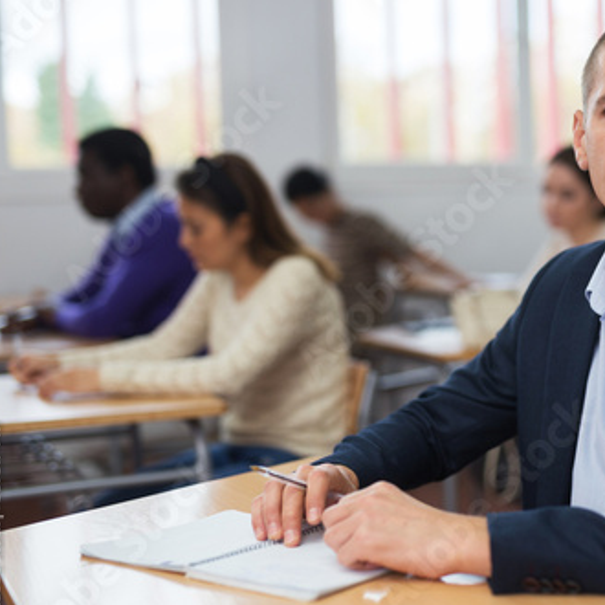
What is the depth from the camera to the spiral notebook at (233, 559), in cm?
107.8
